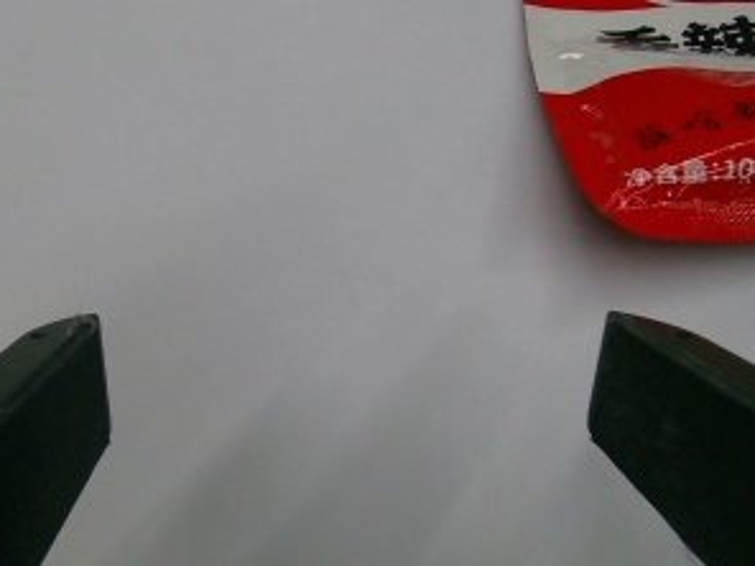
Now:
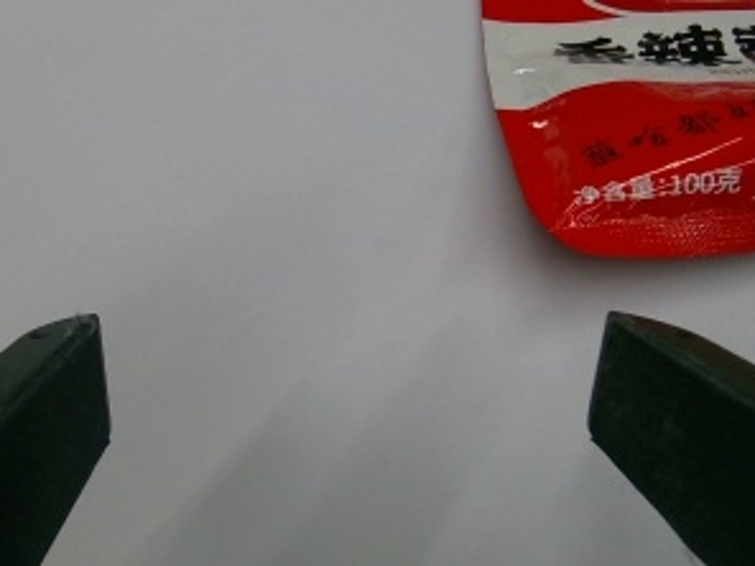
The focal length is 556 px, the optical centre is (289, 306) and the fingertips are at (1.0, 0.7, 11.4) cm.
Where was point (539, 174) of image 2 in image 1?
[588, 156]
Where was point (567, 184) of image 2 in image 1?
[616, 167]
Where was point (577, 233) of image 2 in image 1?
[627, 214]
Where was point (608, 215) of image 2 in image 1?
[659, 197]
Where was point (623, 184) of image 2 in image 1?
[675, 167]
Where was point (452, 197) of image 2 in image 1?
[494, 179]
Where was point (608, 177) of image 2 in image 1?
[660, 159]
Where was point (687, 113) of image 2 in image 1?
[741, 99]
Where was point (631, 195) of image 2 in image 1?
[683, 177]
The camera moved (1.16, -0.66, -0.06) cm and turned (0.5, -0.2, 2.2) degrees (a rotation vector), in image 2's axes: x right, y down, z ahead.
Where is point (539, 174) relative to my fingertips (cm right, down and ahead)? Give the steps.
In image 1: (588, 156)
Lens distortion: small
With the camera's turn undone = (588, 156) rotated by (-0.5, 0.2, -2.2) degrees = (584, 150)
Shift in x = 584 - 539 = 45 px
Pixels from centre = 584 - 289 = 295 px
Depth = (focal length * move right - pixels from centre * move ahead) / shift = (556 * 1.16 - 295 * (-0.06)) / 45 = (644.96 - (-17.7)) / 45 = 662.66 / 45 = 14.7 cm
Right of the camera = (x - centre x) * depth / focal length = (539 - 289) * 14.7 / 556 = 6.6 cm
Down from the camera = (y - centre y) * depth / focal length = (174 - 306) * 14.7 / 556 = -3.5 cm
From the fingertips = (right, down, depth) - fingertips = (6.6, -3.5, 14.7) - (1.0, 0.7, 11.4) = (5.6, -4.2, 3.3) cm
Would the fingertips close on that exact spot? no
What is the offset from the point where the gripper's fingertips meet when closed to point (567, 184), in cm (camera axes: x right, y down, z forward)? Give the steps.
In image 1: (616, 167)
Lens distortion: small
With the camera's turn undone = (616, 167) rotated by (-0.5, 0.2, -2.2) degrees = (612, 159)
Shift in x = 612 - 567 = 45 px
Pixels from centre = 612 - 289 = 323 px
Depth = (focal length * move right - pixels from centre * move ahead) / shift = (556 * 1.16 - 323 * (-0.06)) / 45 = (644.96 - (-19.38)) / 45 = 664.34 / 45 = 14.8 cm
Right of the camera = (x - centre x) * depth / focal length = (567 - 289) * 14.8 / 556 = 7.4 cm
Down from the camera = (y - centre y) * depth / focal length = (184 - 306) * 14.8 / 556 = -3.2 cm
From the fingertips = (right, down, depth) - fingertips = (7.4, -3.2, 14.8) - (1.0, 0.7, 11.4) = (6.4, -3.9, 3.4) cm
Would the fingertips close on that exact spot? no
